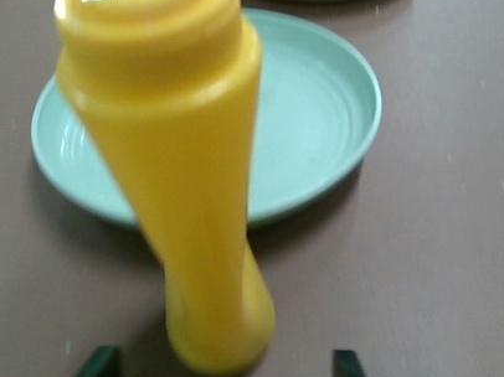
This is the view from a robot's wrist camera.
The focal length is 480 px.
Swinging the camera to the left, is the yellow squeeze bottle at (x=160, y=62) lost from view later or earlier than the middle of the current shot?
later
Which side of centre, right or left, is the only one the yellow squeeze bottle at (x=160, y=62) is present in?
left
